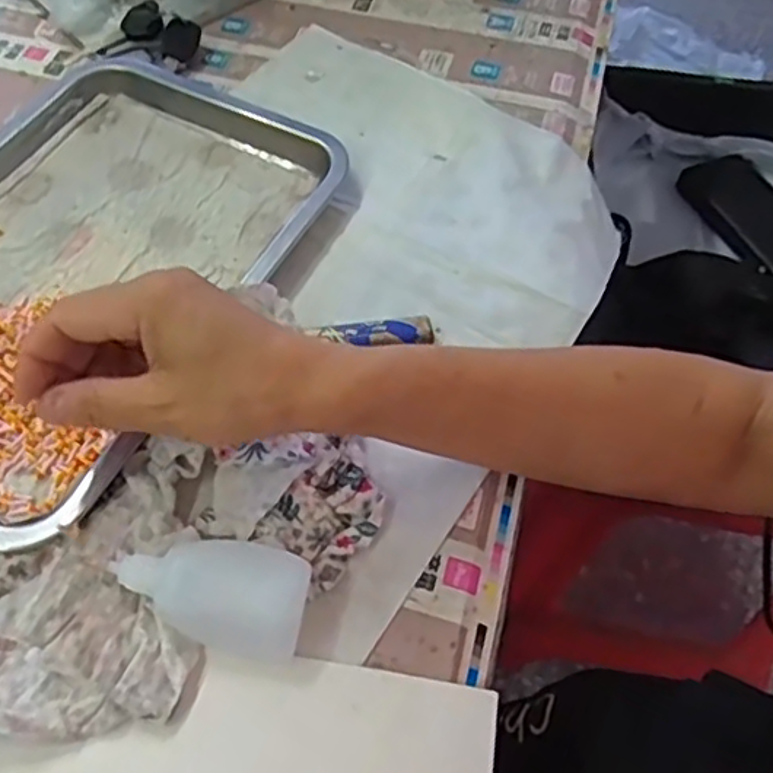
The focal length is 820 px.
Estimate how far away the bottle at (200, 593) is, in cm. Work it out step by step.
Edges: (115, 572), (303, 612)
Physical size ≈ 8.4 cm
Size in the image = √((303 - 115)² + (612 - 572)²) = 192 px
Depth = focal length · physical size / size in the image = 820 · 8.4 / 192 = 35.9 cm
